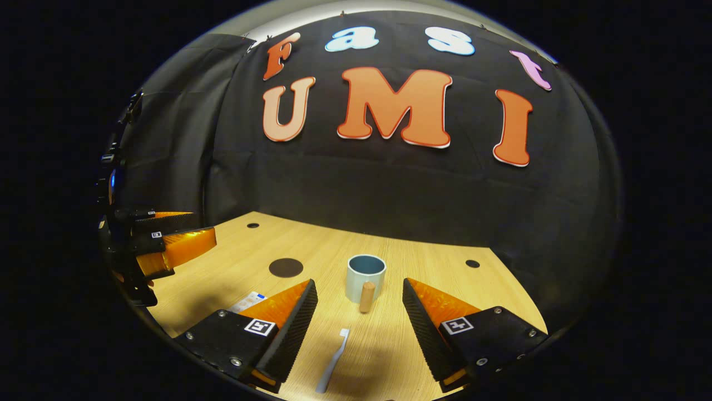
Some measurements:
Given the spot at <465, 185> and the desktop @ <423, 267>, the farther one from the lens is the spot at <465, 185>.
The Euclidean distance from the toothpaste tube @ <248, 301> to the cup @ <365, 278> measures 25.3 cm.
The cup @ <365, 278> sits 30.3 cm from the camera.
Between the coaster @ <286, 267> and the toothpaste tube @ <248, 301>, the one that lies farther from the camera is the coaster.
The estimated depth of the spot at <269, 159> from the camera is 71.6 cm.
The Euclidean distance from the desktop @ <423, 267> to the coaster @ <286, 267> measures 37.6 cm.
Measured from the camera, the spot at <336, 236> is 65.3 cm away.
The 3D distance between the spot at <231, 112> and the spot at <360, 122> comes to 69.2 cm.
